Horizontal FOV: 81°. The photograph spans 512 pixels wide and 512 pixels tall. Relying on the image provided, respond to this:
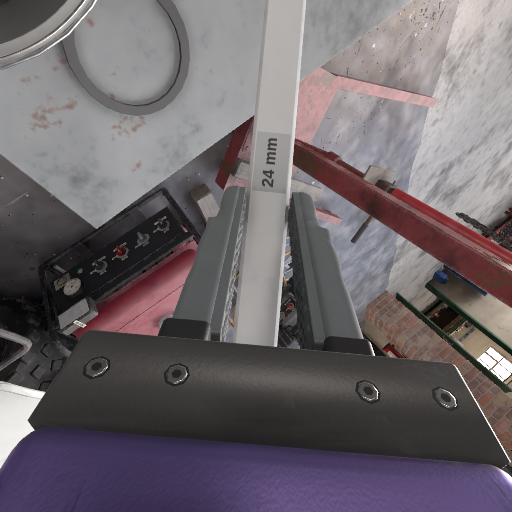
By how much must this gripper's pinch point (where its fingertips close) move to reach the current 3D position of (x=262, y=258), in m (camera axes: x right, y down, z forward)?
(-0.003, 0.031, -0.005)

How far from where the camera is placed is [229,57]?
0.523 m

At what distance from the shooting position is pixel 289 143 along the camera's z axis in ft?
0.545

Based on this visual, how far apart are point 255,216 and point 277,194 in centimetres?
1.7

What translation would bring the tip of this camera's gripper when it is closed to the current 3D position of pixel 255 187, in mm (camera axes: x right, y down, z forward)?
(-7, -8, -2)

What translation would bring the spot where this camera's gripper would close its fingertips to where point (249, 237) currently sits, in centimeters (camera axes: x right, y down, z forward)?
(-1.0, 1.9, -0.4)

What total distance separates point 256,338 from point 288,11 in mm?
187

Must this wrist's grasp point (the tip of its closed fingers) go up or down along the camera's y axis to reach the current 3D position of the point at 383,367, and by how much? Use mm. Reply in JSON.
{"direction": "down", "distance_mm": 53}

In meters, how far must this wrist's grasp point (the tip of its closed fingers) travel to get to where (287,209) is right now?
0.012

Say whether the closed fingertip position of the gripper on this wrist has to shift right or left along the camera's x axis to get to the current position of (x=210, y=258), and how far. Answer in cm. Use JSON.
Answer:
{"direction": "left", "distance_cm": 2.2}

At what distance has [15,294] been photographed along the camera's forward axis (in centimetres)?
141.2

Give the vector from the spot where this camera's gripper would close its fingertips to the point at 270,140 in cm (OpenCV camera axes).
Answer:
(0.2, -3.5, 0.1)

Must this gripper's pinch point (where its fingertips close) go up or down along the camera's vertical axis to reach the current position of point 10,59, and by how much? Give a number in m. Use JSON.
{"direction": "up", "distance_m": 0.102}

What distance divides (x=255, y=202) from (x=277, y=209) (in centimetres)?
1.3

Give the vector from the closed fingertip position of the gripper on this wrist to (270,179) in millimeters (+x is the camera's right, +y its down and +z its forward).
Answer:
(2, -13, -1)

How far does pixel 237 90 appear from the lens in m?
0.568

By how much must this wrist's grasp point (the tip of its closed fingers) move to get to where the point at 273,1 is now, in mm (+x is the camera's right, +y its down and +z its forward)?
(4, -119, 8)

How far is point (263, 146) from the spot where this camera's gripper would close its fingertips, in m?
0.032

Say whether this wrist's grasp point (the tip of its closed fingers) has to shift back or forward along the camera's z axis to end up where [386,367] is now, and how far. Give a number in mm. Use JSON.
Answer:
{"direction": "back", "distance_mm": 103}

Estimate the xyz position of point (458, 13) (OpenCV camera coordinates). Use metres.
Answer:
(1.251, -1.498, 1.838)
